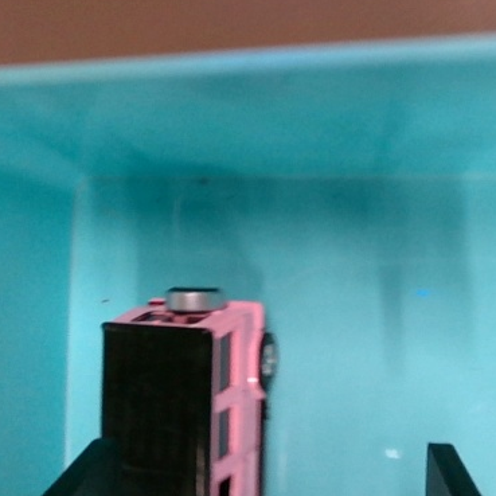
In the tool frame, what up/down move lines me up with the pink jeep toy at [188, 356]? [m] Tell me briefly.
Move 0.028 metres up.
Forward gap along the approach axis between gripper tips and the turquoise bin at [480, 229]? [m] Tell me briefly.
Looks like 0.038 metres.
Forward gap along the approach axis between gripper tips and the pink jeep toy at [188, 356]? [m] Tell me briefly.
Looks like 0.010 metres.
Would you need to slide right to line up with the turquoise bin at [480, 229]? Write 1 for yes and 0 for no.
1
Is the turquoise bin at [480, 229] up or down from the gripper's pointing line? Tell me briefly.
The gripper should go up.
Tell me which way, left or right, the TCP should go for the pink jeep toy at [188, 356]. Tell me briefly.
Left, no doubt.
